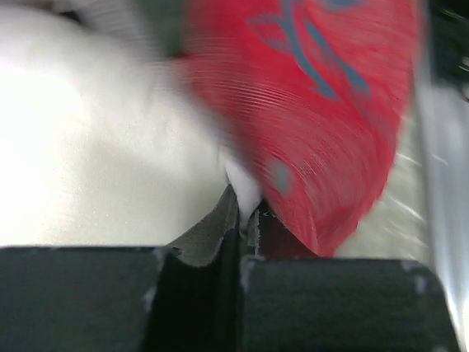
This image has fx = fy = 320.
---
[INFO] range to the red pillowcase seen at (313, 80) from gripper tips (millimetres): 180
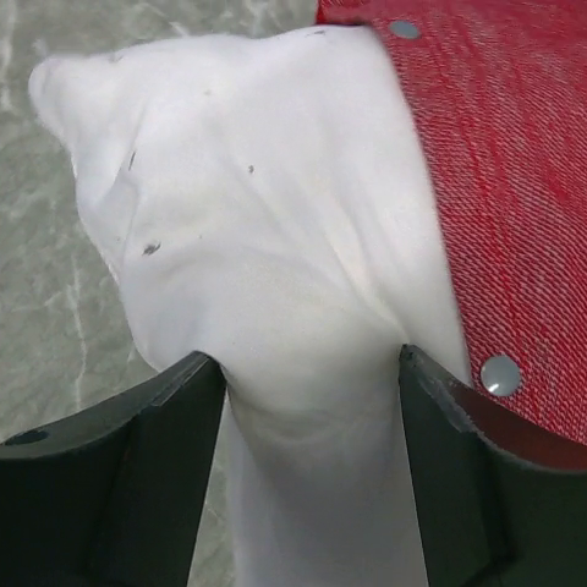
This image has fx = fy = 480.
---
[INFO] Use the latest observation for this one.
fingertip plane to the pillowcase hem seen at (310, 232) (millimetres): 27
